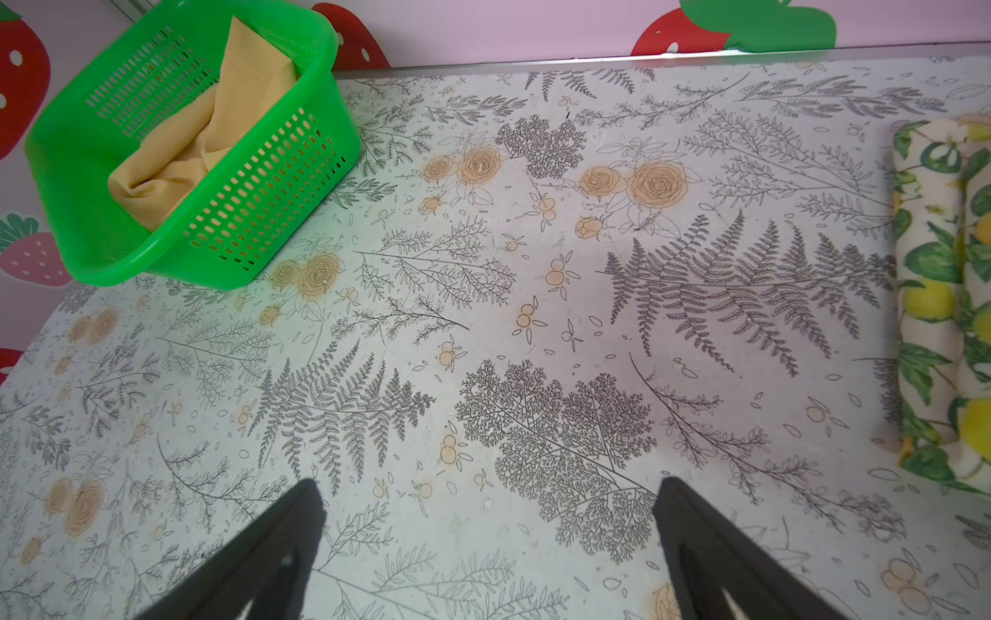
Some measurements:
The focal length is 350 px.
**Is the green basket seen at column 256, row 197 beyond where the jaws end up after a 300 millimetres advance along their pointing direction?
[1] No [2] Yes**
[1] No

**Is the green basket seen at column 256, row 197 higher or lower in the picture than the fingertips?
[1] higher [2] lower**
[1] higher

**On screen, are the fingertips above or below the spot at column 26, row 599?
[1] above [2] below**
[1] above

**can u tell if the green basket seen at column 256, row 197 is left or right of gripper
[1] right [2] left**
[2] left

